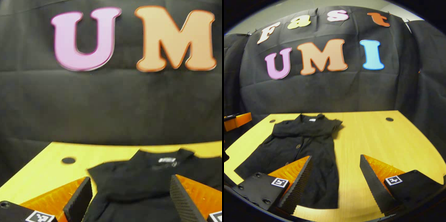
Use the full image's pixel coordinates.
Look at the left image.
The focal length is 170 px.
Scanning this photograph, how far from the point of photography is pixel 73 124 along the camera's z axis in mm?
683

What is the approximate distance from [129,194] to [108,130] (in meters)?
0.39

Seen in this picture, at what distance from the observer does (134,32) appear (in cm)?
57.0

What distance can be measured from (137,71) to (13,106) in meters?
0.58

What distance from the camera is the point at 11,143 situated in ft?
2.35

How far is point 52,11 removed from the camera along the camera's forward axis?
59.3 cm

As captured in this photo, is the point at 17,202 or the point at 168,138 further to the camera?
the point at 168,138

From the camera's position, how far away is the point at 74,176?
1.379 ft

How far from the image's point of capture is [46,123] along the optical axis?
27.00 inches

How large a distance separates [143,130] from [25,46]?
68.0cm

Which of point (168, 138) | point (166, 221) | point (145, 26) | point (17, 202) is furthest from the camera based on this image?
point (168, 138)

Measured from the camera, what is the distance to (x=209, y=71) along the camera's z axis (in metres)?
0.58

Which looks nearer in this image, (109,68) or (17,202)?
(17,202)

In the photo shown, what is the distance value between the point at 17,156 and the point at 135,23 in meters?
0.90

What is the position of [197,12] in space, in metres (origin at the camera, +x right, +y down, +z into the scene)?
(0.357, -0.475, 0.509)

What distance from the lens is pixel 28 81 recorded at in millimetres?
657

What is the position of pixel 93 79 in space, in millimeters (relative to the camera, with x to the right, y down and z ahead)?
(-72, -139, 634)

